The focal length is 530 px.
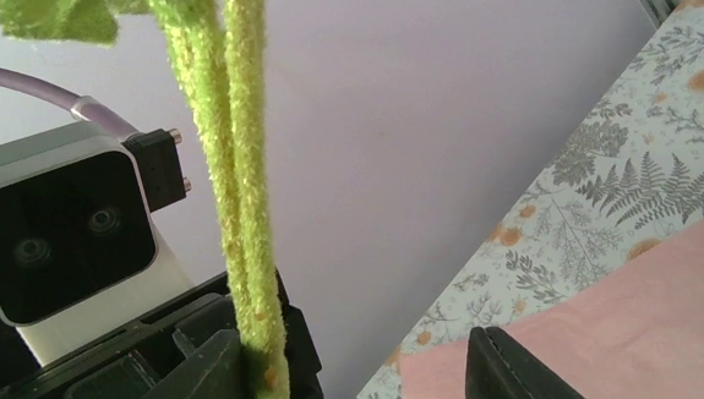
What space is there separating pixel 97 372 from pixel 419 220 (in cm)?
56.4

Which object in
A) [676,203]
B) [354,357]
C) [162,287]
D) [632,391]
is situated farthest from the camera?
[354,357]

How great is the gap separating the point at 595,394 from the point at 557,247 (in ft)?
0.582

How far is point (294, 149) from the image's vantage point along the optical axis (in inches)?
23.83

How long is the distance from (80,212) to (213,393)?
0.280 ft

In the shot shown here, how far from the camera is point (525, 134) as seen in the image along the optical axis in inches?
27.83

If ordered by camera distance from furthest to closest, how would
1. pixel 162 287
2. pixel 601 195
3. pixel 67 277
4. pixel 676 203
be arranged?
pixel 601 195 > pixel 676 203 > pixel 162 287 > pixel 67 277

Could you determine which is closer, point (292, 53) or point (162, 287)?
point (162, 287)

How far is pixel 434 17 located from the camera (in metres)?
0.620

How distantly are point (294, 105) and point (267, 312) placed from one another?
0.529m

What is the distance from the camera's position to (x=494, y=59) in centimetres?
66.3

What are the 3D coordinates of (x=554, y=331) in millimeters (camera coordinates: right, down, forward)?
(202, 131, 528)

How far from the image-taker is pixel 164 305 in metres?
0.172

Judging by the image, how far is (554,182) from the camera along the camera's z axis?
0.660 metres

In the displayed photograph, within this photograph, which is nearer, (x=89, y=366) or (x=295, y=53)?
(x=89, y=366)

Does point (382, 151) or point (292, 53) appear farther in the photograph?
point (382, 151)

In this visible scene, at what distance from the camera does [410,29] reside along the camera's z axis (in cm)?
61.5

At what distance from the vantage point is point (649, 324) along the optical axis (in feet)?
1.519

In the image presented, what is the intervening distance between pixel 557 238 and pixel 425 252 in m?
0.173

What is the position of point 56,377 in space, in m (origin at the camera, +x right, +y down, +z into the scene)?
(-0.080, 0.048, 0.145)

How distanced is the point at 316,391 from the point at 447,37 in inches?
21.02

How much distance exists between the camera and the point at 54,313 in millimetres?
146

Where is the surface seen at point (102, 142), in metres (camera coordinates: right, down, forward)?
(-0.067, -0.015, 0.140)
